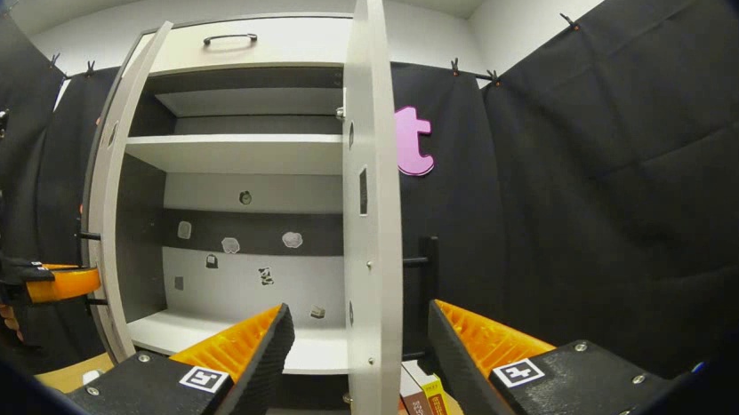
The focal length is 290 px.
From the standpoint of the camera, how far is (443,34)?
574 millimetres

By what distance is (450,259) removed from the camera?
31.7 cm

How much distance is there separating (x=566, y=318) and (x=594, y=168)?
0.185 m

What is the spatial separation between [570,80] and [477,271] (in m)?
0.281

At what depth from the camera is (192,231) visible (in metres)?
0.215

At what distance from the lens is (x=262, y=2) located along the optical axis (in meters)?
0.420

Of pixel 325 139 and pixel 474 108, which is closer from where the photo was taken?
pixel 325 139

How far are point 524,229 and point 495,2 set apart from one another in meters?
0.641

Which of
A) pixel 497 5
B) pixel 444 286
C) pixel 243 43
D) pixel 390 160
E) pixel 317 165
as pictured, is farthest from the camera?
pixel 497 5

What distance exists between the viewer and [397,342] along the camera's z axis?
0.195 feet

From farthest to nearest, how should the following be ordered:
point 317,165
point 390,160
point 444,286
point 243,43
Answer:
point 444,286, point 317,165, point 243,43, point 390,160

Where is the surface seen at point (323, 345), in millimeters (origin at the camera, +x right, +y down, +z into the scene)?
(-32, 116, 184)

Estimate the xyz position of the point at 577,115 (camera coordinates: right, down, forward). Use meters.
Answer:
(0.231, -0.105, 0.235)

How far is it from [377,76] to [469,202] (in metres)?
0.300

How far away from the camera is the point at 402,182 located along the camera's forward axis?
0.318 metres

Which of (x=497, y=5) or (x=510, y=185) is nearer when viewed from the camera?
(x=510, y=185)

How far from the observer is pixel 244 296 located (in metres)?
0.221

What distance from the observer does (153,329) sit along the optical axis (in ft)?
0.474

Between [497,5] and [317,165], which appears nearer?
[317,165]

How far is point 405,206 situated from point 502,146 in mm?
179

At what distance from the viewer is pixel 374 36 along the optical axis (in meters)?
0.067

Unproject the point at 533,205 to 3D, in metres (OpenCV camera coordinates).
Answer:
(0.200, 0.003, 0.308)

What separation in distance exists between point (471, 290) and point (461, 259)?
48 mm
